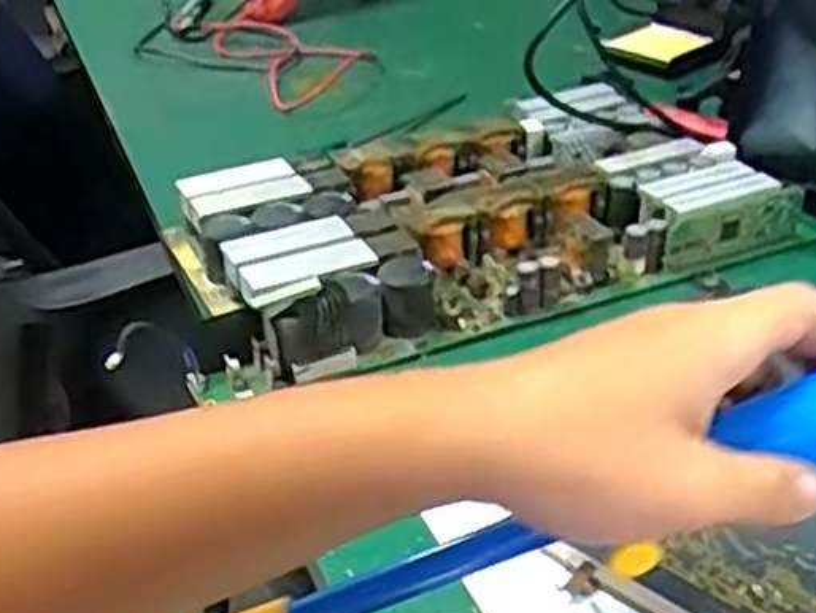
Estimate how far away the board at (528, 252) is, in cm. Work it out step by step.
Endpoints: (182, 382), (812, 240)
Real size ≈ 37.6 cm
Size in pixels = √((812 − 182)² + (382 − 240)²) = 646 px
Focal length ≈ 1030 px
Distance = focal length × real size / size in pixels = 1030 × 37.6 / 646 = 60.0 cm
